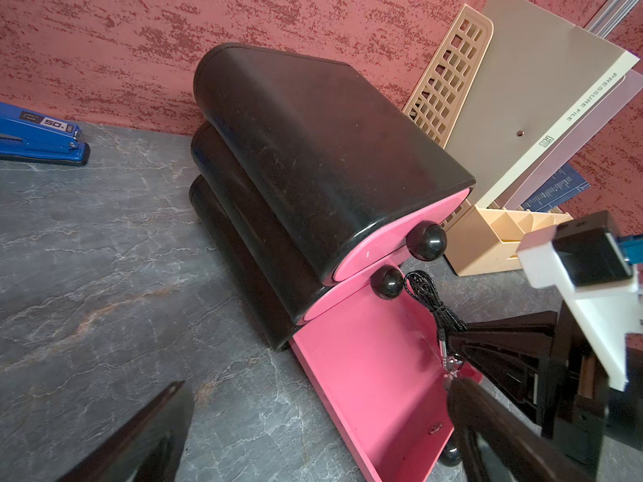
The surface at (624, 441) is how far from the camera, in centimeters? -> 16.3 cm
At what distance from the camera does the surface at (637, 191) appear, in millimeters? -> 530 mm
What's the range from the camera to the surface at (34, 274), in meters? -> 0.235 m
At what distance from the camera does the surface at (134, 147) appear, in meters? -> 0.364 m
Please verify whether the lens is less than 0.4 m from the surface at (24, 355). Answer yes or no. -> yes
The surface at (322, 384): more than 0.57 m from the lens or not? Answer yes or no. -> no
